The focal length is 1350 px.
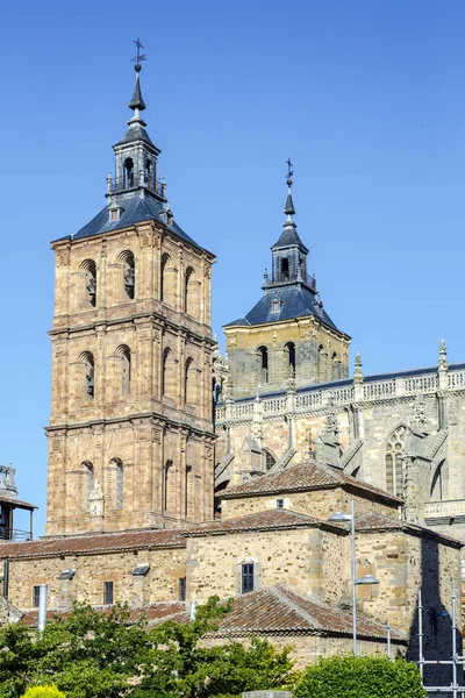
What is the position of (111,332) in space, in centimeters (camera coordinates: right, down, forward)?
(-576, -80, 6400)

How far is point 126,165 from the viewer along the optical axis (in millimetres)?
68000

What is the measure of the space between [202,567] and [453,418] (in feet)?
70.9

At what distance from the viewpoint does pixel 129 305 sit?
63.8 metres

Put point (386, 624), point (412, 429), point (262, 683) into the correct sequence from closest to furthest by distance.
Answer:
point (262, 683) → point (386, 624) → point (412, 429)

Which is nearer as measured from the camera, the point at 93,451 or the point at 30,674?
the point at 30,674

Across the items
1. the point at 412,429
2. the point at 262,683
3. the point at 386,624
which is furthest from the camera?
the point at 412,429

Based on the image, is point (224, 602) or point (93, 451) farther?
point (93, 451)

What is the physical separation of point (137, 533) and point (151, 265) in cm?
1615

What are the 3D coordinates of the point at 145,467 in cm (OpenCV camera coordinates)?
(-392, 534, 6109)

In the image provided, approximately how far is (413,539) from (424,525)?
11.7 m

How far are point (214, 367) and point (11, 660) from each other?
42.4 meters

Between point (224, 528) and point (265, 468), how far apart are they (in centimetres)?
2420

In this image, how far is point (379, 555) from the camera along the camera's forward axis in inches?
1718

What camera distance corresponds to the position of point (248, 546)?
4250 cm

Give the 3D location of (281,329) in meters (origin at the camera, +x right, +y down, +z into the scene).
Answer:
(2.89, -1.12, 79.12)

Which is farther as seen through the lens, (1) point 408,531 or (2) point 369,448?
(2) point 369,448

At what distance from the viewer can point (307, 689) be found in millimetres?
32219

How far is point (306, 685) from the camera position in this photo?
3228 centimetres

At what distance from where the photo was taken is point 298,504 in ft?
149

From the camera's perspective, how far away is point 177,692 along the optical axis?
36000 mm

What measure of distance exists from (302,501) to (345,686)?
13.7 m

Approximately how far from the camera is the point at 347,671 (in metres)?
32.0
